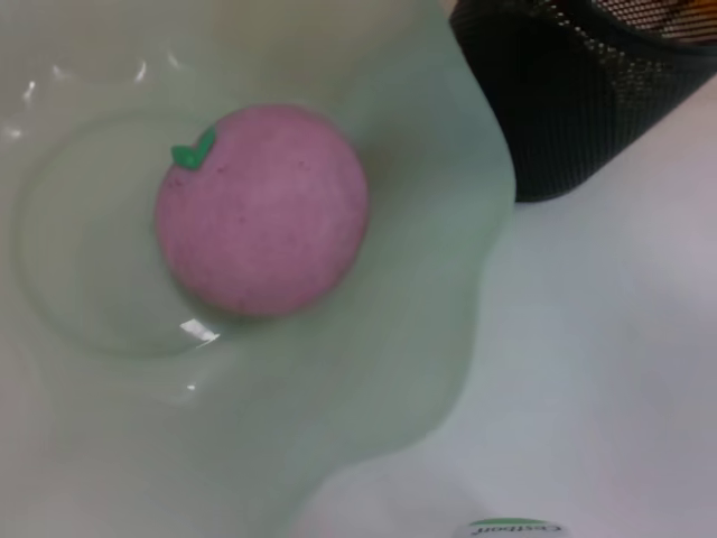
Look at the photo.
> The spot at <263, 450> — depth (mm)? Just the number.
194
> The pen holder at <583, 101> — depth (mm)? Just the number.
200
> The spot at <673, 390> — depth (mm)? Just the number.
255
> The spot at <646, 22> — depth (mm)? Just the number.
230
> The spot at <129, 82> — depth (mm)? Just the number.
253
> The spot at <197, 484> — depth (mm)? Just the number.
191
